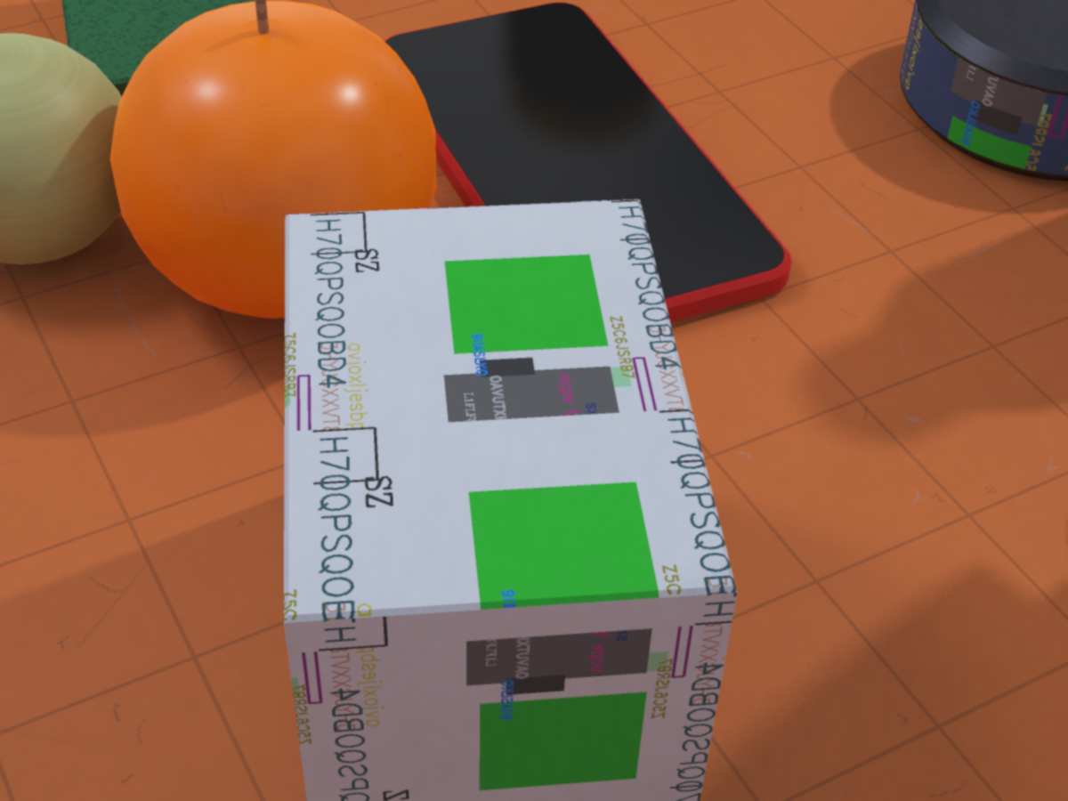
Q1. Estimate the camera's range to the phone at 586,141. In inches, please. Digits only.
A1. 17.8

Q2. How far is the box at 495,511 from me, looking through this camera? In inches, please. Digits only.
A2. 10.3

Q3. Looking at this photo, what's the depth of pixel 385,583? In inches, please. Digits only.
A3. 9.8

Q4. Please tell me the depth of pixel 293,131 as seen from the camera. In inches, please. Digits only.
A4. 14.1

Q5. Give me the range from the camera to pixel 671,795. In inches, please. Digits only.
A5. 11.4

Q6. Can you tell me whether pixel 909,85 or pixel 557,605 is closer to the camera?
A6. pixel 557,605

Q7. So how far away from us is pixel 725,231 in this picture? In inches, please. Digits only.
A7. 16.7

